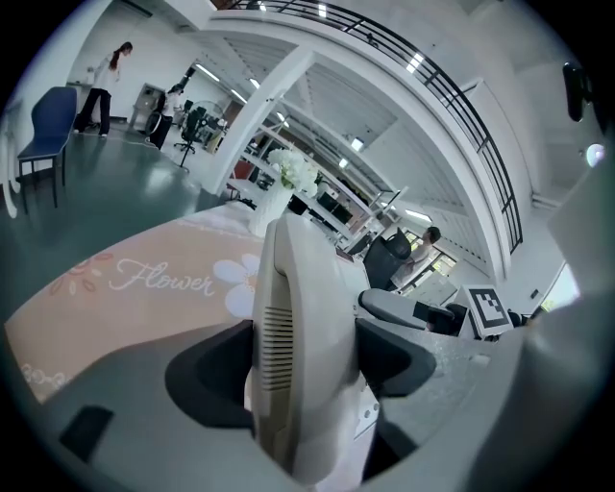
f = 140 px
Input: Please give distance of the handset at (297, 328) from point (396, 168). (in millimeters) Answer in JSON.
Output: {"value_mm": 3848}
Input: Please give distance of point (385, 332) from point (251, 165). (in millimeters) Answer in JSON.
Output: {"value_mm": 2618}
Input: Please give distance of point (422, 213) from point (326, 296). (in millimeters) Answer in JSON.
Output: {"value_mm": 4095}
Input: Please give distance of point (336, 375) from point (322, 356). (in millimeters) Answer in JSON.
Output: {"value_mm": 16}
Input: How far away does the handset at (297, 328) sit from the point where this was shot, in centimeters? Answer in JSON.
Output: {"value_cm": 7.5}
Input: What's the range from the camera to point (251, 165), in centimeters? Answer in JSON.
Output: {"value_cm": 210.0}
